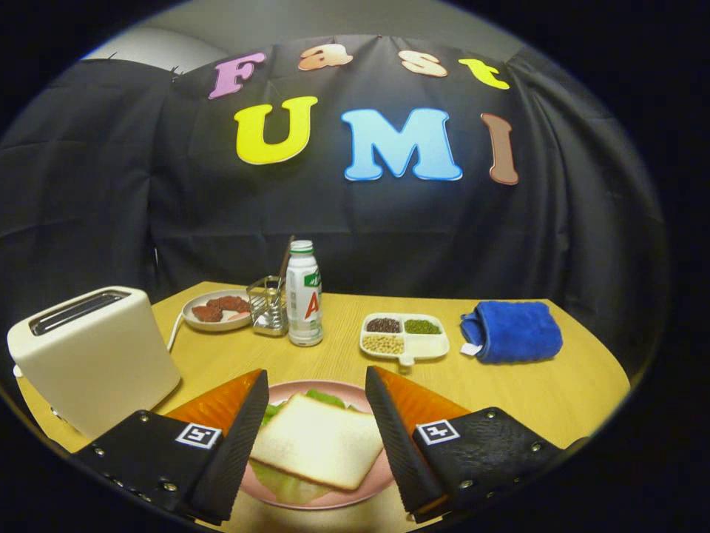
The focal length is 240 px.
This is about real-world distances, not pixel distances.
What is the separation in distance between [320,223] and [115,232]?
2.767 ft

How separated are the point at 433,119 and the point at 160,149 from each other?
3.767 ft

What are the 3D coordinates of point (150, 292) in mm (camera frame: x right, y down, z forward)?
(-932, 131, 819)

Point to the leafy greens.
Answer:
[285, 483]

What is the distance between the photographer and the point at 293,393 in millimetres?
247

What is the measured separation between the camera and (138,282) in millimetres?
745

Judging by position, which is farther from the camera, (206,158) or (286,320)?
(206,158)

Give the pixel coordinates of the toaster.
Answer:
[93,355]

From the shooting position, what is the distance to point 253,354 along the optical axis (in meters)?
0.350

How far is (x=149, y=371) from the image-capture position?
0.175 m

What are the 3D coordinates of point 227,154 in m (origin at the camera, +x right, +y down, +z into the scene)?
(-0.454, -0.492, 0.723)

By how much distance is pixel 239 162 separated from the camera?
727 mm

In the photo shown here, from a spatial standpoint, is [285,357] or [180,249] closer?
[285,357]

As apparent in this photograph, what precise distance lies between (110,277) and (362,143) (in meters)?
1.108

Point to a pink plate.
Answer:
[327, 501]

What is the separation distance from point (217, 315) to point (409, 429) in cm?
48.8

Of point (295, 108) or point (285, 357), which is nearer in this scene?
point (285, 357)

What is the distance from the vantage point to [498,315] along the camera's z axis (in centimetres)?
37.5

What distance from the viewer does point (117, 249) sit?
617mm

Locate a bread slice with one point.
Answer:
(315,449)

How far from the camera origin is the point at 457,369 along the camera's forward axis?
0.323 meters
